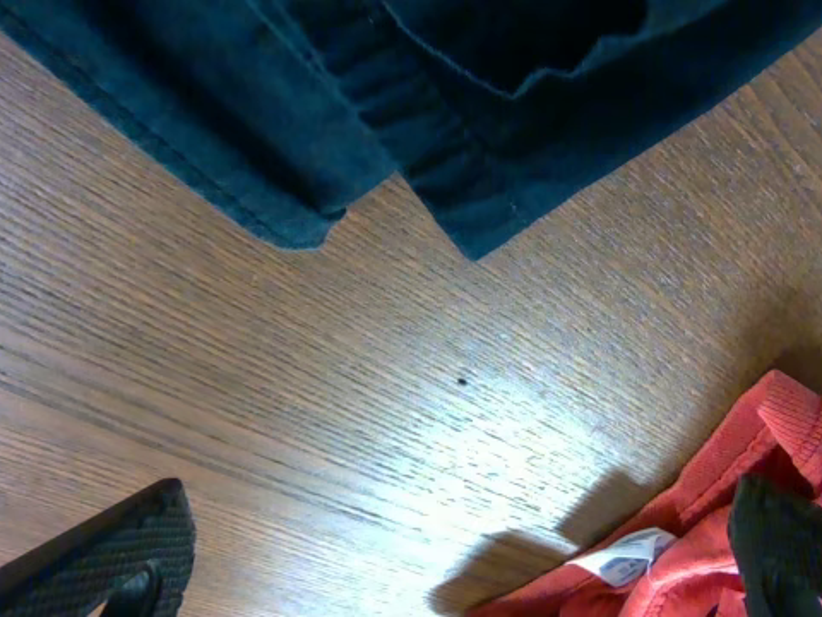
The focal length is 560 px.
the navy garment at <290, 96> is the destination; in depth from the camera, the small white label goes closer
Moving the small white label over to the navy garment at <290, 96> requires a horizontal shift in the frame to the left.
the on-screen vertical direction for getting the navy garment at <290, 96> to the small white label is down
